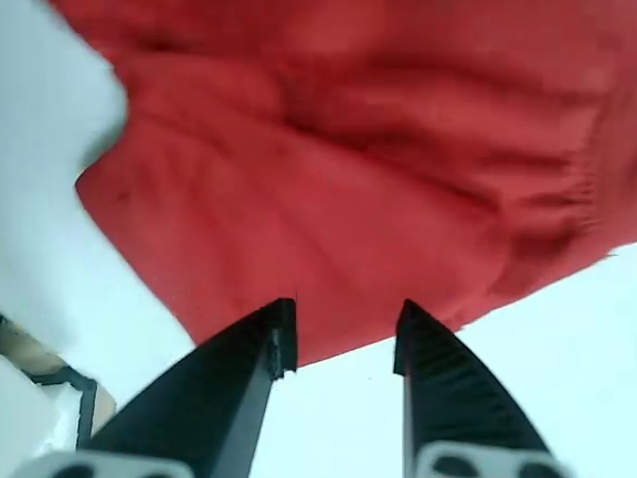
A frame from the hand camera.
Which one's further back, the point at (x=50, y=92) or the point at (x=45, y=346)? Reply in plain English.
The point at (x=45, y=346) is the farther one.
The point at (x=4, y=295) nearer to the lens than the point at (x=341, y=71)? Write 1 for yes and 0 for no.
0
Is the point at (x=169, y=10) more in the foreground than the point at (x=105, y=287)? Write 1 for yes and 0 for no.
1
